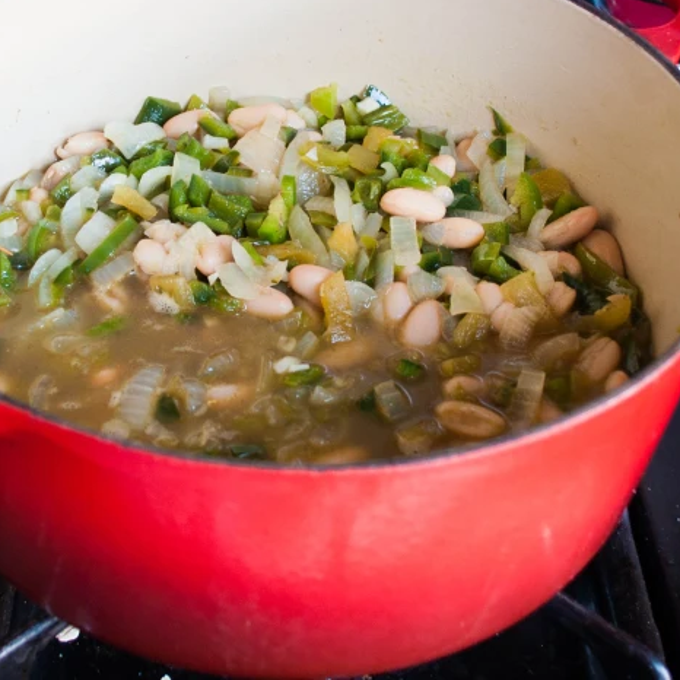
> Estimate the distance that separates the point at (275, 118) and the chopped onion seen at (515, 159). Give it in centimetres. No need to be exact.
8
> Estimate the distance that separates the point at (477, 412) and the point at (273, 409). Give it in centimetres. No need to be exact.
6
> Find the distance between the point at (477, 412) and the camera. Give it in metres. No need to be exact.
0.45
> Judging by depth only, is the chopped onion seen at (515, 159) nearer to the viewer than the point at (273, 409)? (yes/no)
no
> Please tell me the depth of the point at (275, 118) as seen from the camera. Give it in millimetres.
559
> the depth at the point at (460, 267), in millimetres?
514
